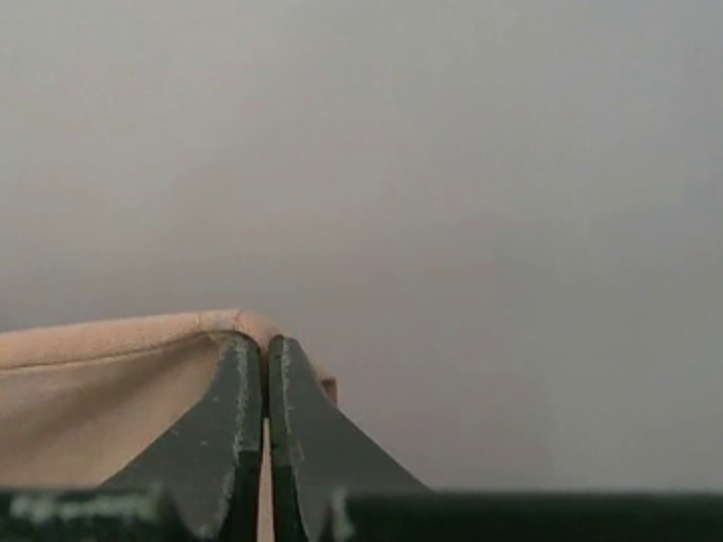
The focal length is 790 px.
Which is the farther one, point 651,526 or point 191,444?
point 191,444

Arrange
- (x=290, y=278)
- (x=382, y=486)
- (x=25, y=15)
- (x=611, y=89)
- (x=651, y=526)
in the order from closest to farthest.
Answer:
(x=651, y=526) < (x=382, y=486) < (x=611, y=89) < (x=25, y=15) < (x=290, y=278)

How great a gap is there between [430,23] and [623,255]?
121 mm

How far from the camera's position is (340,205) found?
357 millimetres

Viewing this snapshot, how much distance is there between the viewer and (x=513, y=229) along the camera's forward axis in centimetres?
33.3

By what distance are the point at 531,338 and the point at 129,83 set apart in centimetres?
21.8

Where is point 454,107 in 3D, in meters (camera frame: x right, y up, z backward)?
(0.035, 0.063, -0.307)

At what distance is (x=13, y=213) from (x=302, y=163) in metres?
0.202

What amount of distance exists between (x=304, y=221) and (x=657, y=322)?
158mm

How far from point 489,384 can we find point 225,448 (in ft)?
1.045

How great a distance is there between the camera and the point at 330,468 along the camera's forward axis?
86 millimetres

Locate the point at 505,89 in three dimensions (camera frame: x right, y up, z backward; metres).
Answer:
(0.052, 0.067, -0.295)

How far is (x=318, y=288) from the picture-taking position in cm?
39.5

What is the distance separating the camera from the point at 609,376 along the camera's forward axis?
1.209 ft

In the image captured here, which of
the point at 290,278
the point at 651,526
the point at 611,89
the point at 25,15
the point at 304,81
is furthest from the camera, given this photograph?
the point at 290,278

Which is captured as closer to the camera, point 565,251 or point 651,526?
point 651,526

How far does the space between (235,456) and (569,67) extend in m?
0.231

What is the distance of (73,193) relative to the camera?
413mm

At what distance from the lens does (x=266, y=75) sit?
325 millimetres

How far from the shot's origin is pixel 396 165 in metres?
0.333

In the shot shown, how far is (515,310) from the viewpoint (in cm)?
36.1

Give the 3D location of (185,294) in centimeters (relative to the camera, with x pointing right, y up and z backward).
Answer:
(-9.9, -1.3, -43.4)

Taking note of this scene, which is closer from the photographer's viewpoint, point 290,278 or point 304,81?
point 304,81
